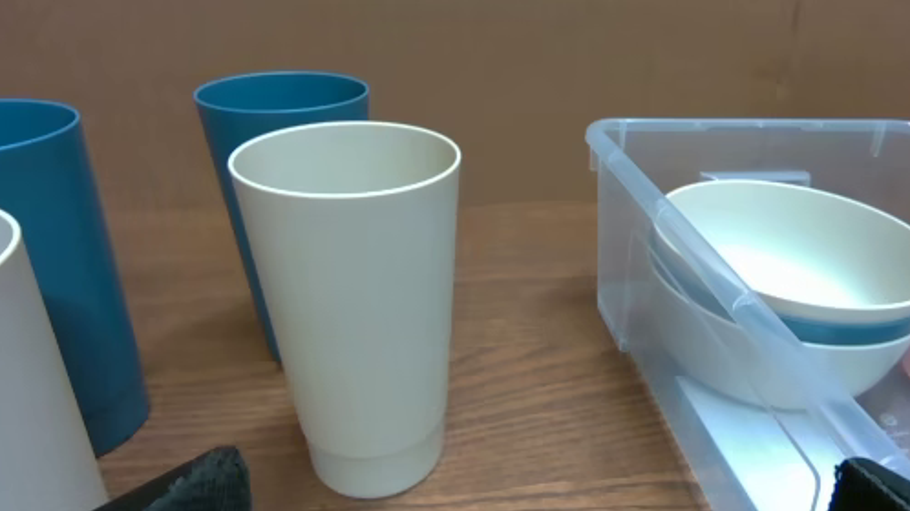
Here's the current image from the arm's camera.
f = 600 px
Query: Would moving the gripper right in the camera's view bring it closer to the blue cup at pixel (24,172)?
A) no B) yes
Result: A)
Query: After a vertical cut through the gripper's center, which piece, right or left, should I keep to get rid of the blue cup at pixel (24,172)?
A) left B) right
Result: B)
